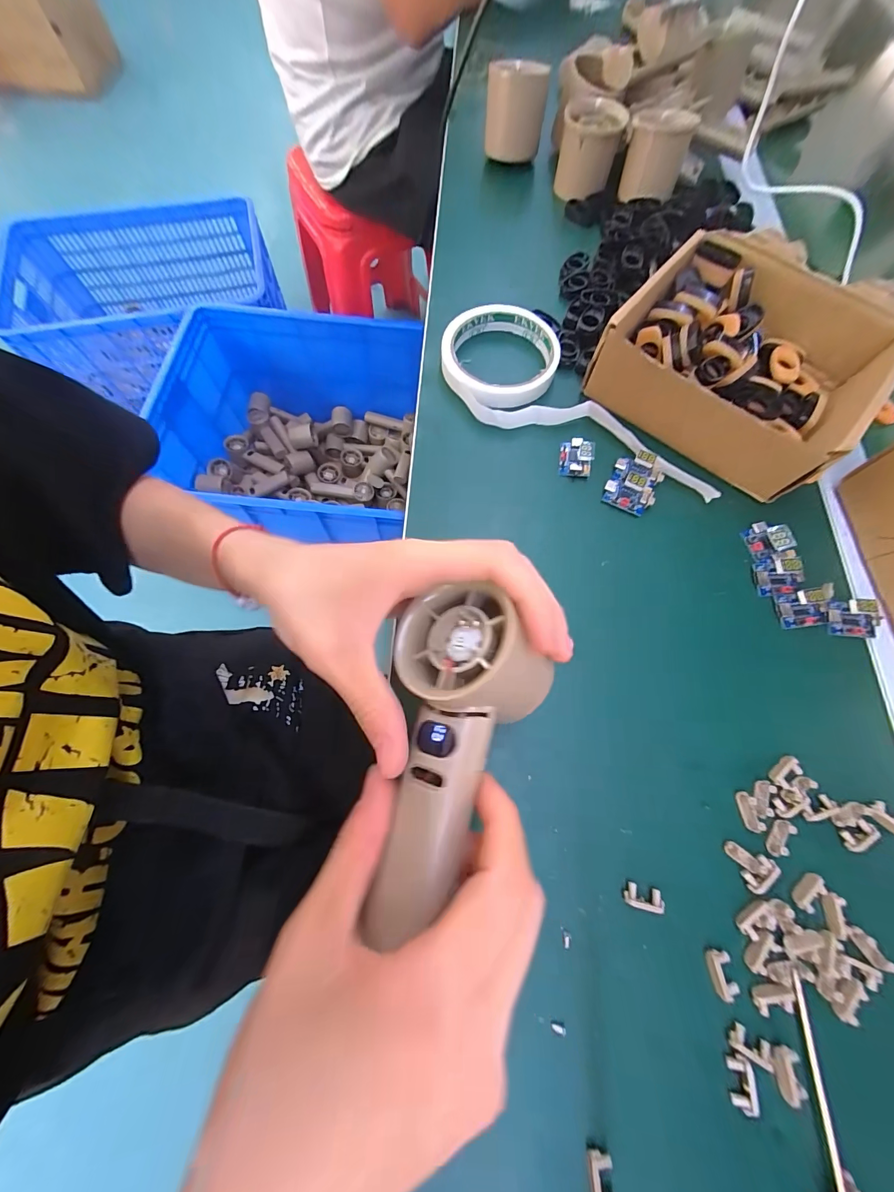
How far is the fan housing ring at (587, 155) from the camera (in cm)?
38.7
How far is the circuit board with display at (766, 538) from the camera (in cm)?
26.5
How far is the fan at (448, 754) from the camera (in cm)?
16.0
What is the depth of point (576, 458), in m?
0.278
